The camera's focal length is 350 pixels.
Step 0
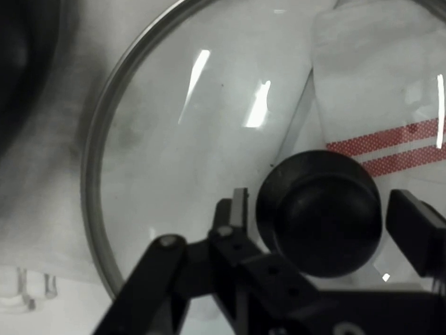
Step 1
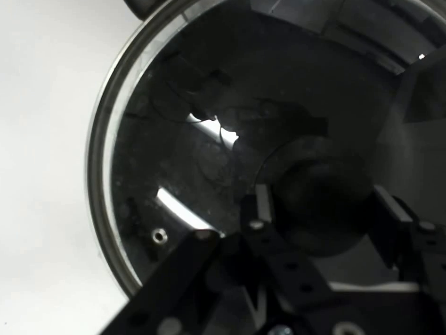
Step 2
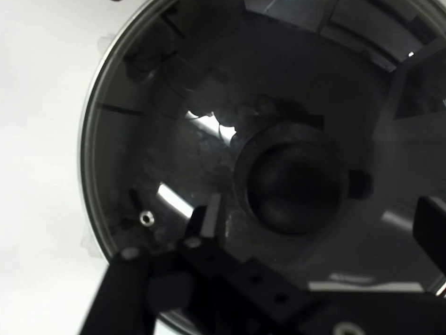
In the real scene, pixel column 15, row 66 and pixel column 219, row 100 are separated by 19.2 centimeters, point to point.
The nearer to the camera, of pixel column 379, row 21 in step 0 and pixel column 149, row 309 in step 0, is pixel column 149, row 309 in step 0.
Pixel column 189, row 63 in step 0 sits 19.0 centimeters from the camera.
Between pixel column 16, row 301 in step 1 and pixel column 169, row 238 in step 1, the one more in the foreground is pixel column 169, row 238 in step 1.
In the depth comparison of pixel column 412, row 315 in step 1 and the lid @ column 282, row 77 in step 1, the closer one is pixel column 412, row 315 in step 1.
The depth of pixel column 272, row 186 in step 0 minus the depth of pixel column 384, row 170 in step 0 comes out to -3.4 centimeters.
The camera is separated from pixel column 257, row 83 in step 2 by 27.4 centimeters.
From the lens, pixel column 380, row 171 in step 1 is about 20.4 centimeters away.
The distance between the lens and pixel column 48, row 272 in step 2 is 36.5 centimeters.
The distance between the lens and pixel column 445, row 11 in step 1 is 17.7 centimeters.
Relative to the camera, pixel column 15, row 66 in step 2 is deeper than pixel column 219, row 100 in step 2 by 5.1 centimeters.
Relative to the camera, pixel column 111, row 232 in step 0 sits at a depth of 20.7 centimeters.
